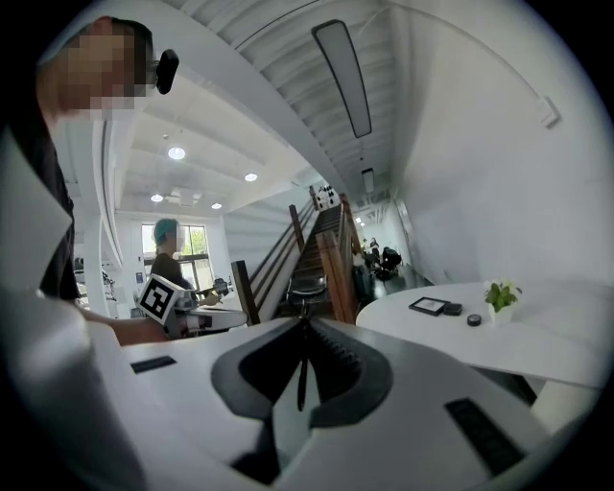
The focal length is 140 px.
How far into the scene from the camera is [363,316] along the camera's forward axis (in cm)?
64.7

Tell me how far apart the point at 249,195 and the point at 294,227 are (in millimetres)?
3692

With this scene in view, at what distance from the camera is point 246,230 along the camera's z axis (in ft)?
7.533

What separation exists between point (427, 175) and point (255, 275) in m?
2.745

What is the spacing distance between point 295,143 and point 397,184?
97.39 inches

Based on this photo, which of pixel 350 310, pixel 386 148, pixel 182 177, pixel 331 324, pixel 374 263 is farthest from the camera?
pixel 182 177

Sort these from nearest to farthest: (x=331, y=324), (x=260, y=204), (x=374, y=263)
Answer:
(x=331, y=324), (x=260, y=204), (x=374, y=263)

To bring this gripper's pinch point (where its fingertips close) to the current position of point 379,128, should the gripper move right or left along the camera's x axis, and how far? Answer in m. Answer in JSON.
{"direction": "right", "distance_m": 1.017}

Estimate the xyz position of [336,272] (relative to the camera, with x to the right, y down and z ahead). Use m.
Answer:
(0.250, 0.234, 1.276)

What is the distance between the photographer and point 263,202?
9.455ft

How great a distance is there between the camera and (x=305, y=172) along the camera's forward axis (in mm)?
5774

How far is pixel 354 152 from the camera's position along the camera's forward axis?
213.0 cm

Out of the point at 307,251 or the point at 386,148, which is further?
the point at 307,251

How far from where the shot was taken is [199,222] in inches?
241.66

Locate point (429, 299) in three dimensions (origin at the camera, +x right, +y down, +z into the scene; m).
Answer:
(0.570, 0.249, 0.542)

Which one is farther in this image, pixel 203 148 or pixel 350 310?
pixel 203 148

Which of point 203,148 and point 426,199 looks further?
point 203,148

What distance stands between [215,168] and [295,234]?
413.3 cm

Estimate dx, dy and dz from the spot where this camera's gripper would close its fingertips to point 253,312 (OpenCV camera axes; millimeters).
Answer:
(-780, 884, 1790)

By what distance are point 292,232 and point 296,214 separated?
25.10 inches

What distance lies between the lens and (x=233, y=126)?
125.60 inches

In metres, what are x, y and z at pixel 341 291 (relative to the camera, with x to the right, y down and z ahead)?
(0.295, 0.402, 1.263)

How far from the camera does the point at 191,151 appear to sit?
3.333 metres

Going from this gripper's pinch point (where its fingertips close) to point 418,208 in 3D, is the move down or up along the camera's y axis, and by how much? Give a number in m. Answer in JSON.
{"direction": "up", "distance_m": 0.682}

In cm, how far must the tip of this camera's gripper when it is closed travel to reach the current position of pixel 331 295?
127.9

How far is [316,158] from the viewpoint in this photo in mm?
1899

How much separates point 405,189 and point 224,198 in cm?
703.8
